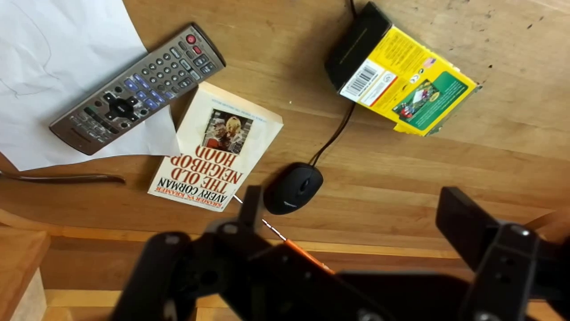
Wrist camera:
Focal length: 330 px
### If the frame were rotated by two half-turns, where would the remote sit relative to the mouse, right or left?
Left

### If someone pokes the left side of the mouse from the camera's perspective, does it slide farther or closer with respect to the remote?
Farther

